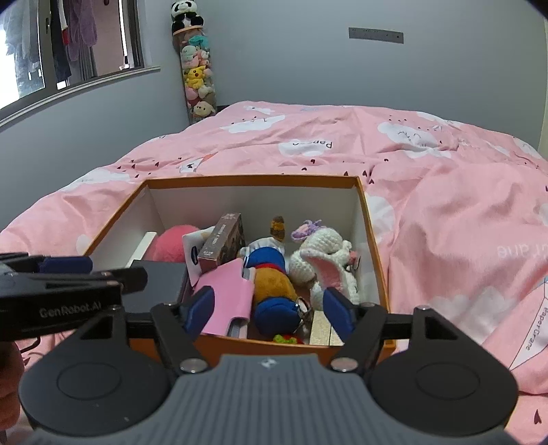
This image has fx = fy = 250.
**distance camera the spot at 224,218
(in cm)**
Approximately 32.3cm.

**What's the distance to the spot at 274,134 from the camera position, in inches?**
It's 28.6in away.

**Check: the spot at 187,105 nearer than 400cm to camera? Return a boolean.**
True

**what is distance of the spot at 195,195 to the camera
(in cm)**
Close to 33.9cm.

